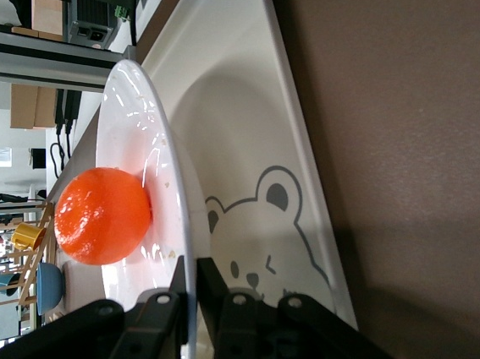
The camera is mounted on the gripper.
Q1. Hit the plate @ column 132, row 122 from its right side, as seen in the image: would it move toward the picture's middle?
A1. no

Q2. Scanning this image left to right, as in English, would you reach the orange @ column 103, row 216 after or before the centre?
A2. before

